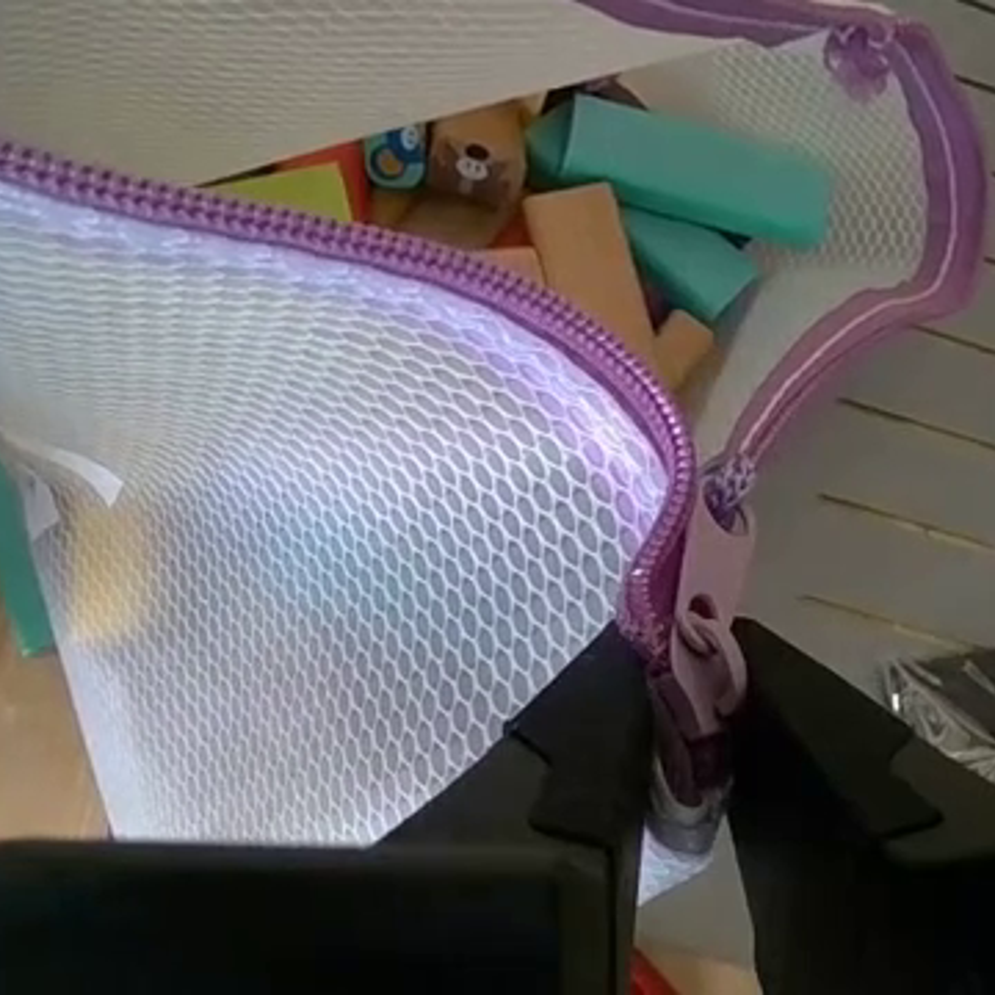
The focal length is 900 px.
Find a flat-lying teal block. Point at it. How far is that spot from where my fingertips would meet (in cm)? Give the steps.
Where the fingertips would meet: at (671, 662), depth ~ 11.0 cm
Flat-lying teal block: at (736, 183), depth ~ 26.1 cm
Forward = object depth - fingertip depth = 26.1 - 11.0 = 15.1 cm
Right of the fingertips ~ 3.3 cm
Down from the fingertips ~ -11.3 cm
Distance = sqrt(forward**2 + right**2 + down**2) = sqrt(15.1**2 + 3.3**2 + (-11.3)**2) = 19.1 cm
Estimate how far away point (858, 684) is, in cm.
27.9
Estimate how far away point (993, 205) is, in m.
0.315
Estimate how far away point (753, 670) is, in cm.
8.9
